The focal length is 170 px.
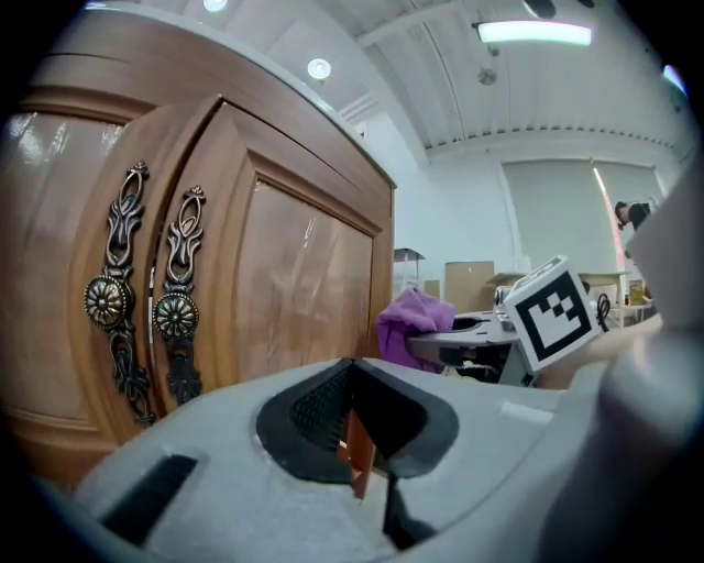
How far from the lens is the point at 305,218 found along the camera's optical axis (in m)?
0.147

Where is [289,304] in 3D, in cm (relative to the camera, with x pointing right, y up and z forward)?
(-5.3, -2.2, 13.6)

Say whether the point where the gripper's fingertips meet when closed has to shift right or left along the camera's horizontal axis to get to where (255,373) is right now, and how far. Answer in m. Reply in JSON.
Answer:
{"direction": "left", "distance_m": 0.082}

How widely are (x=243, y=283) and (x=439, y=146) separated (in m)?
3.284

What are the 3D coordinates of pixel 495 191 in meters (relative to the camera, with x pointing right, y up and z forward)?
(1.960, 1.186, 1.699)

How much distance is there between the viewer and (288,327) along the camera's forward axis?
13.4 centimetres

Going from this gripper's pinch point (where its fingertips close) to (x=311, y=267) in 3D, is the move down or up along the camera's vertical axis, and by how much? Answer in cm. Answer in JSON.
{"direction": "up", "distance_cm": 6.4}

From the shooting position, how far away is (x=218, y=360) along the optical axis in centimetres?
8.4

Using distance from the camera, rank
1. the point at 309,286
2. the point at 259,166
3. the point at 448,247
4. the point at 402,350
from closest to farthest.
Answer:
the point at 259,166, the point at 309,286, the point at 402,350, the point at 448,247

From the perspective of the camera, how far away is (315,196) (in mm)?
151

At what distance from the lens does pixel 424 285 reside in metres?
2.183

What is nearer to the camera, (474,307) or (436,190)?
(474,307)

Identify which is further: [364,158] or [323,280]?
[364,158]

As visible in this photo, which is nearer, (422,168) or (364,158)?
(364,158)

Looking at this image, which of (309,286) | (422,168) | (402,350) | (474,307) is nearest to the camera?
(309,286)

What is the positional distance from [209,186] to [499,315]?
0.261 metres

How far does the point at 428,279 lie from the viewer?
2.161 metres

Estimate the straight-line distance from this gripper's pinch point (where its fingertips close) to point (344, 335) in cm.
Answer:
8.4

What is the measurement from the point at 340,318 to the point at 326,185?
0.477 ft

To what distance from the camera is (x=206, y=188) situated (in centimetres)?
7.7

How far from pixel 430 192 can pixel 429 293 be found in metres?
1.529

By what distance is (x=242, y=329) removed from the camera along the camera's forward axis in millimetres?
103

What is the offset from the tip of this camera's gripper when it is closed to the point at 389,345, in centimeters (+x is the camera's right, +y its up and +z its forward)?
(4.3, -3.6, 9.9)

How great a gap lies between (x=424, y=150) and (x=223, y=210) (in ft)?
9.943

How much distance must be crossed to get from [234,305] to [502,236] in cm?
257.5

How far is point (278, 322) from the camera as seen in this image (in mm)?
127

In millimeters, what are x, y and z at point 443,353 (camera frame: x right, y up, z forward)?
(94, -77, 149)
